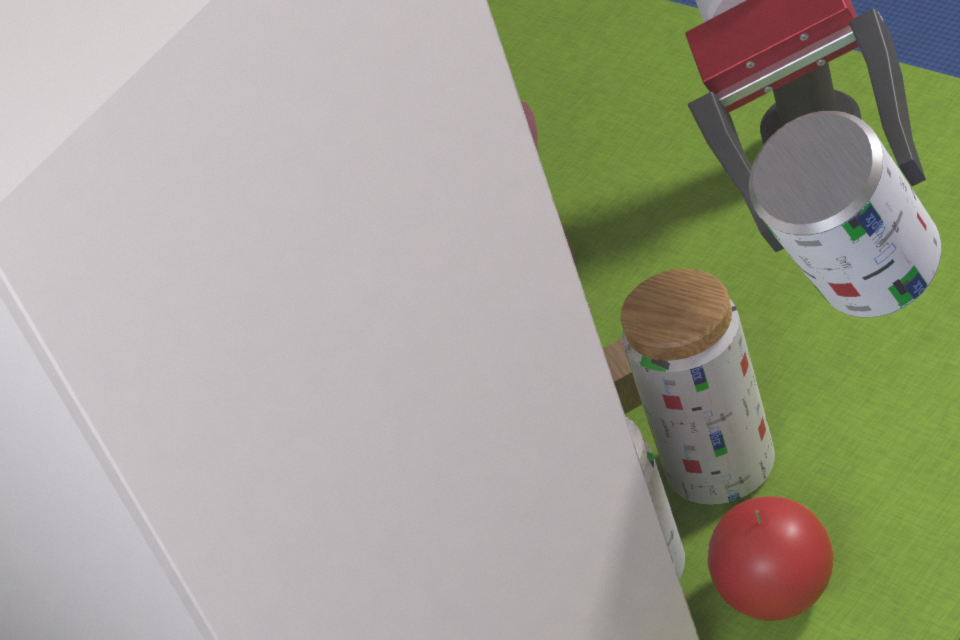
The distance separating the spot at [669, 568] and the jar @ [697, 386] is roughly 13.5 cm.
Looking through the camera, the jar @ [697, 386] is about 130.5 cm away.
Behind the spot at [423, 439], at a greater camera distance, sits the spot at [673, 592], by 23.1 cm.
The distance from the camera to the can @ [845, 213] is 110.6 cm.
The spot at [203, 22] appears at a camera distance of 81.5 cm.
The camera depth at the spot at [359, 0] is 88.2 cm.
The spot at [875, 70] has a depth from the camera of 118.4 cm.
From where the picture was taken, the spot at [669, 568] is about 121.8 cm away.
